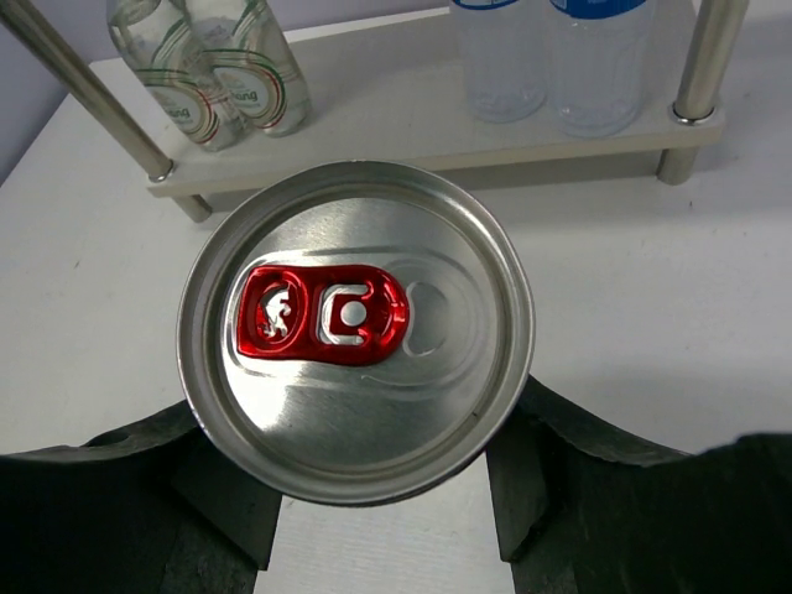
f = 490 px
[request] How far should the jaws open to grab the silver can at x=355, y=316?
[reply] 55 mm, roughly.
